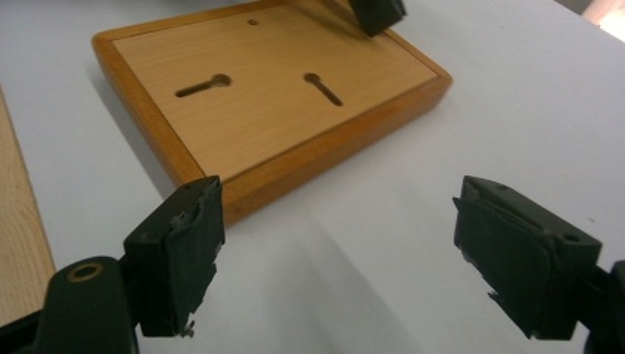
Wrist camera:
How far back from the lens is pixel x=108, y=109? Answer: 164mm.
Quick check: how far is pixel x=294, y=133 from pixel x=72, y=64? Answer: 134mm.
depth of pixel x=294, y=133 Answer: 150mm.
